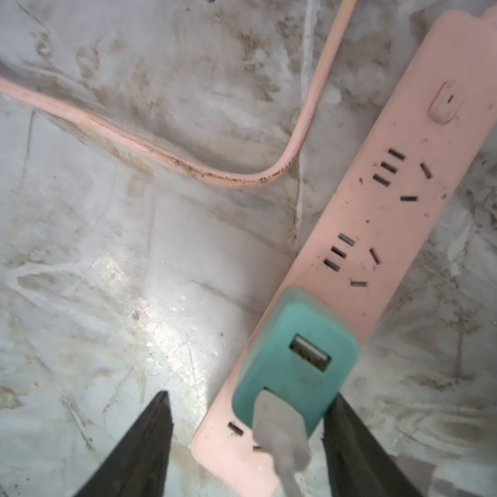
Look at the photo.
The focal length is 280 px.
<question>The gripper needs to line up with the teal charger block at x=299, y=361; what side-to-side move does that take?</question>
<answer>right 16 mm</answer>
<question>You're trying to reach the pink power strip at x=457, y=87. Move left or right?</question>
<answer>right</answer>
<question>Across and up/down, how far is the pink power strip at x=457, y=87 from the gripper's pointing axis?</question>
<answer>right 93 mm; up 92 mm</answer>
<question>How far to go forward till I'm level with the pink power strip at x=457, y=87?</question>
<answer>around 79 mm</answer>
